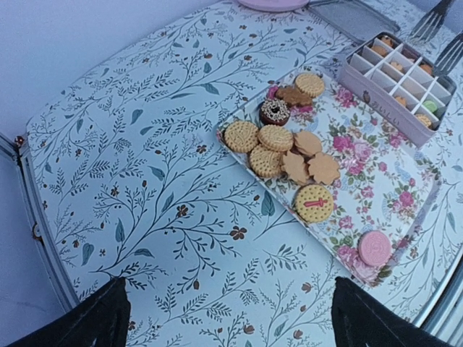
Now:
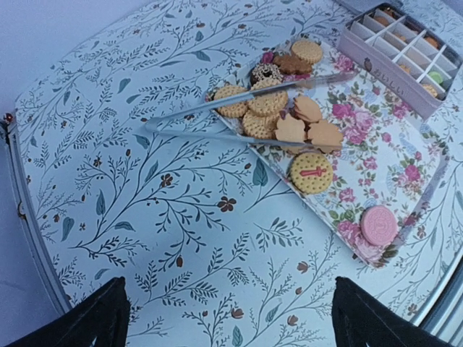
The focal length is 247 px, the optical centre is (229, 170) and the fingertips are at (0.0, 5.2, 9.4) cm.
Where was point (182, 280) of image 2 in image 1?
[199, 301]
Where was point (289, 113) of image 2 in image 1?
[291, 148]
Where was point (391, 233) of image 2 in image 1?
[385, 255]
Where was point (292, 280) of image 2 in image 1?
[297, 299]
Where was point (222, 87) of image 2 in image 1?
[232, 123]
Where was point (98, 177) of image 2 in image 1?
[115, 206]
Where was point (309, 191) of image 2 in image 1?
[312, 220]
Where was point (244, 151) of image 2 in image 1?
[253, 184]
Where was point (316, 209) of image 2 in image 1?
[318, 236]
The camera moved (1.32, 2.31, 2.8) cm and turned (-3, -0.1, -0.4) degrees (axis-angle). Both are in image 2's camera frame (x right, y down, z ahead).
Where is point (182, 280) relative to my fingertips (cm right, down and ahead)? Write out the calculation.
In image 1: (199, 301)
Lens distortion: large, but it has little effect on this depth
Without the rotation = (199, 301) rotated by (3, 0.1, 0.4) degrees = (199, 285)
Disparity in x = 199 − 182 = 17 px
Pixels from centre = 199 − 229 = -30 px
Depth = (focal length × move right − pixels from centre × move ahead) / disparity = (247 × 1.32 − (-30) × 2.8) / 17 = (326.04 − (-84)) / 17 = 410.04 / 17 = 24.1 cm
Right of the camera ≈ -4.9 cm
Down from the camera ≈ 11.7 cm
Offset = (right, down, depth) − fingertips = (-4.9, 11.7, 24.1) − (0.0, 5.2, 9.4) = (-4.9, 6.5, 14.7) cm
Between the fingers? no
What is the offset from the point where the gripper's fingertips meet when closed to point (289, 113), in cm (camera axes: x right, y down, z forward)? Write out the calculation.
In image 1: (291, 148)
Lens distortion: too large to triangulate
Depth ≈ 28.2 cm
Right of the camera ≈ 7.2 cm
Down from the camera ≈ -6.8 cm
Offset = (right, down, depth) − fingertips = (7.2, -6.8, 28.2) − (0.0, 5.2, 9.4) = (7.2, -12.0, 18.8) cm
Between the fingers? no
